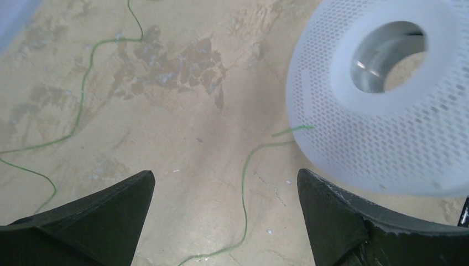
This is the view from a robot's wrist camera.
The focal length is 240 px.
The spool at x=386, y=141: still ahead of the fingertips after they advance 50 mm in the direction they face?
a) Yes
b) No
b)
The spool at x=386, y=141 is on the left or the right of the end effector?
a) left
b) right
b)
